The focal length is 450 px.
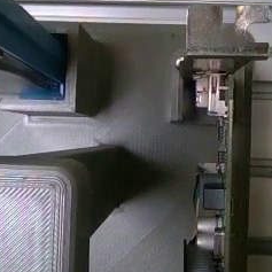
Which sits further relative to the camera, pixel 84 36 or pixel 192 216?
pixel 192 216

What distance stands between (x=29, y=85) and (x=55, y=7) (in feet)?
0.223

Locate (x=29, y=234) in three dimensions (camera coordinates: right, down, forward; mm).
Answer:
(-19, 18, 85)

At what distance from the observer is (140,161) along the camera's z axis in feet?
0.739

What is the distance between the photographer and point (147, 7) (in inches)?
9.14

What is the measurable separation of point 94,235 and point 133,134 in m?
0.053

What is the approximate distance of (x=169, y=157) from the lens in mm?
224

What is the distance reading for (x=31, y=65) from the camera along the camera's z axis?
0.159 meters

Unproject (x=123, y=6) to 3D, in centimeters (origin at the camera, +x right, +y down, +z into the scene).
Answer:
(-0.6, -6.7, 23.3)

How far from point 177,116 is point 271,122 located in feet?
0.214

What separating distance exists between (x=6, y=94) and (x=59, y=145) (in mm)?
36

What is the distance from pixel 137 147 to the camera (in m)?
0.225

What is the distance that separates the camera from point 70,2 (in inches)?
9.29

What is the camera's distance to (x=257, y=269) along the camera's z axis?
0.225m

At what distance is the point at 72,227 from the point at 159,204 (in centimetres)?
14.1

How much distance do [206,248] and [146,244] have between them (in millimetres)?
83

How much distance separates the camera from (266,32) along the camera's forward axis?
0.226 m

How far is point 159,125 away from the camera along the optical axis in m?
0.225

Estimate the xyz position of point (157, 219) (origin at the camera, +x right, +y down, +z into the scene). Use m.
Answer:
(0.011, 0.041, 0.224)
